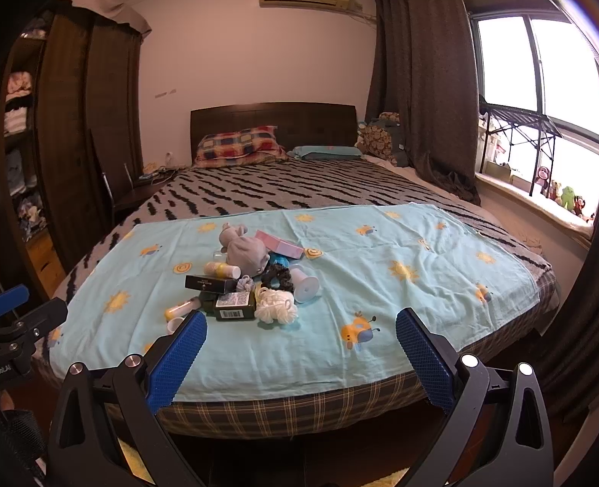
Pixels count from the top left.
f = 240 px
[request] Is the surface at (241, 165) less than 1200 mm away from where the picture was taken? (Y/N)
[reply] N.
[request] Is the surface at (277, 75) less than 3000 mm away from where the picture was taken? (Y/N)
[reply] Y.
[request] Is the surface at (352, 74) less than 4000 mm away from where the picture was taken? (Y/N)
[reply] Y.
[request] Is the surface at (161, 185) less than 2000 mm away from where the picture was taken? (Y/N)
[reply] Y.
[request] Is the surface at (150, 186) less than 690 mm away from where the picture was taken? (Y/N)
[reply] N.
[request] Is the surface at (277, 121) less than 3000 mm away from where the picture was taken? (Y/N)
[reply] Y.
